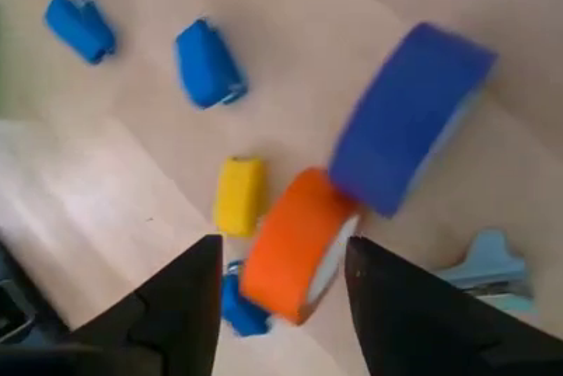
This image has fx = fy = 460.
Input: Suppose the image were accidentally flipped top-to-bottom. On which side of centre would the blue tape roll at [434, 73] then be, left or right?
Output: Right.
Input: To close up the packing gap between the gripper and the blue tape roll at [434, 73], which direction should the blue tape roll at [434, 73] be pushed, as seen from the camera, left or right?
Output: Left.
